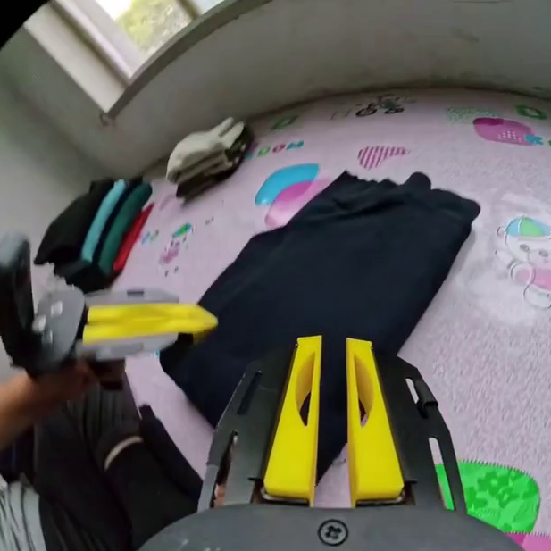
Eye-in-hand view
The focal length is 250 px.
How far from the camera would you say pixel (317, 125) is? 71.5 centimetres
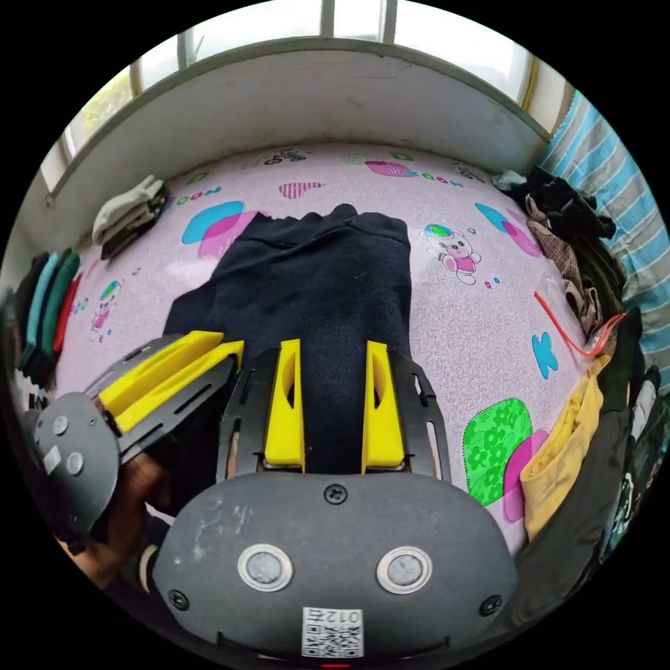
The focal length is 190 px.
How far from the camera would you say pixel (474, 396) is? 21.5 centimetres
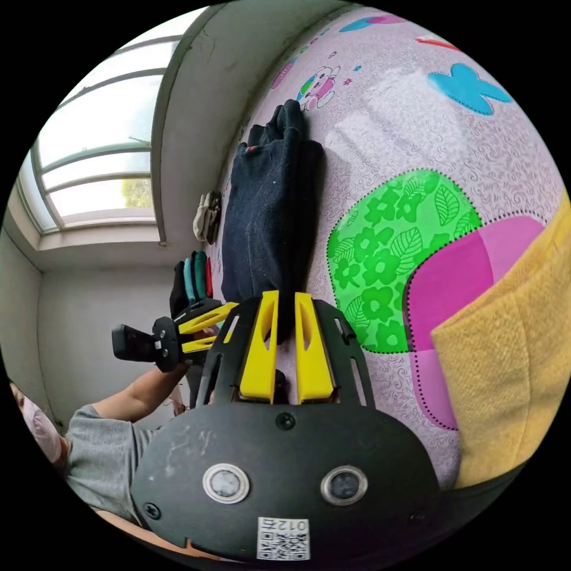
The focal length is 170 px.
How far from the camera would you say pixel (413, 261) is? 10.3 centimetres
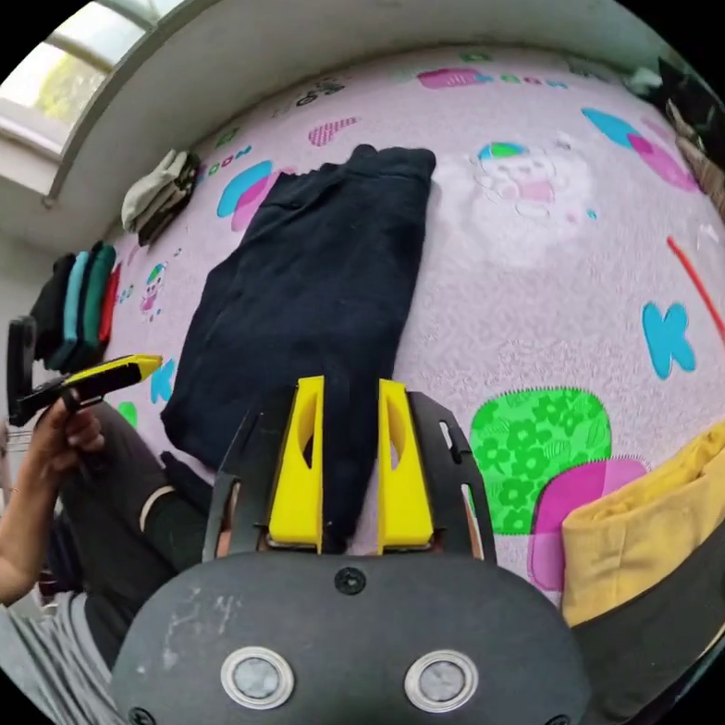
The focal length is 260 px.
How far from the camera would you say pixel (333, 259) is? 27.2 centimetres
